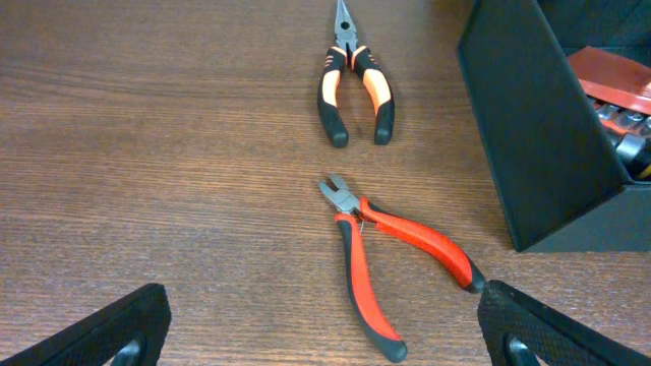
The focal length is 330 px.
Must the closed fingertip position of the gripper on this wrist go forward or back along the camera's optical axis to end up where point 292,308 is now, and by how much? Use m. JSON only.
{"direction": "forward", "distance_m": 0.085}

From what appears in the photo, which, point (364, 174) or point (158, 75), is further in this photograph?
point (158, 75)

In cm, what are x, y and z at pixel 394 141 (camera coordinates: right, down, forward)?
(4.8, -3.0, 23.5)

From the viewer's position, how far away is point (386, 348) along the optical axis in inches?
6.35

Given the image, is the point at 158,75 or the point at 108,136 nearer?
the point at 108,136

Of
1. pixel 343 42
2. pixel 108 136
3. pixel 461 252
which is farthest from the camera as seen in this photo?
pixel 343 42

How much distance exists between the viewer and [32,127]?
24.5cm

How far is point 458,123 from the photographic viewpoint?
0.243 m

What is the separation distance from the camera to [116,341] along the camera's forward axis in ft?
0.238

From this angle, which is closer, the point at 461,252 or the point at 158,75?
the point at 461,252

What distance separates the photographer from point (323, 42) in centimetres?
28.9

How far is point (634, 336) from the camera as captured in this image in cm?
17.2

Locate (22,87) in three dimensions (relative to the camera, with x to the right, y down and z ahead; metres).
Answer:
(-0.245, -0.078, 0.265)

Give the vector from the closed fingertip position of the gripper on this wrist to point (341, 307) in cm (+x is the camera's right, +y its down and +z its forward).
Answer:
(0.9, 3.4, 8.6)

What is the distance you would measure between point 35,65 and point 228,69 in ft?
0.544

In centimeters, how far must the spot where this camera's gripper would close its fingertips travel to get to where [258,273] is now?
10.4

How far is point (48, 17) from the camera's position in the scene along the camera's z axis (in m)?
0.309

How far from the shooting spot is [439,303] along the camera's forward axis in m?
0.181

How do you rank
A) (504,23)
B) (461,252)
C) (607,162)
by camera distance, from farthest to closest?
(504,23) > (461,252) > (607,162)

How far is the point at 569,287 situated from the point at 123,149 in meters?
0.298

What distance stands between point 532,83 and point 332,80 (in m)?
0.128

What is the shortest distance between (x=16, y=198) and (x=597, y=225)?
33.9 cm

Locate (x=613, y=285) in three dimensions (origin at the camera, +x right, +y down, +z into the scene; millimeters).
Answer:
(163, 57, 185)

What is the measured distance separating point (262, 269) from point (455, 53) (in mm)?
236

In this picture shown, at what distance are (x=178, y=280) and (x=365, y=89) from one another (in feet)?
0.616

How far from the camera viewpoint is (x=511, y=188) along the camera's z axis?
200 mm

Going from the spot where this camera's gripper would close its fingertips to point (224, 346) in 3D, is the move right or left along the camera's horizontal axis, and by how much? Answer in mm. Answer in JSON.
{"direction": "left", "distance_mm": 52}
